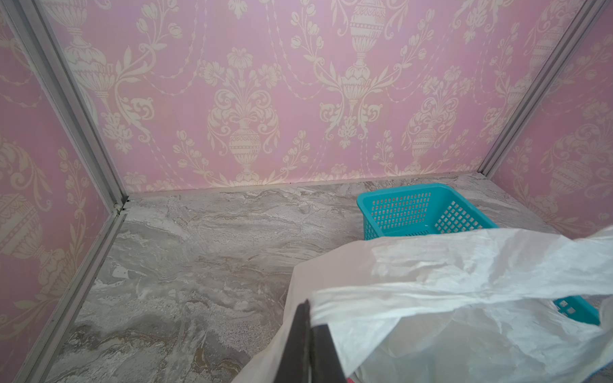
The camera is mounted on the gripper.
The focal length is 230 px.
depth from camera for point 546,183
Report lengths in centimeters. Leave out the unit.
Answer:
69.7
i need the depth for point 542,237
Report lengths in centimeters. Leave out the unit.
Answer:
15.0
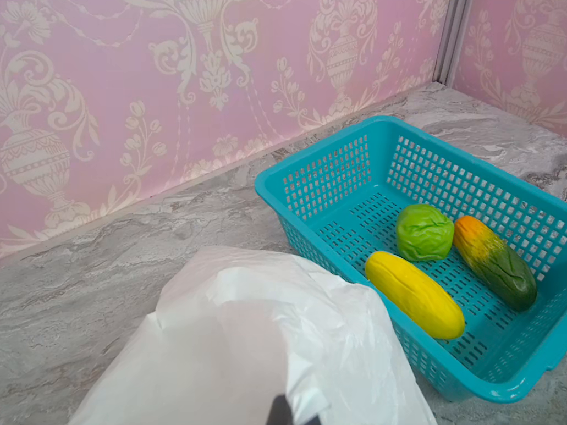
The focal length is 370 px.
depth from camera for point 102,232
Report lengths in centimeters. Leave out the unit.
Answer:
58.4
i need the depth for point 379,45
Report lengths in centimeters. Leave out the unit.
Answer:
77.4
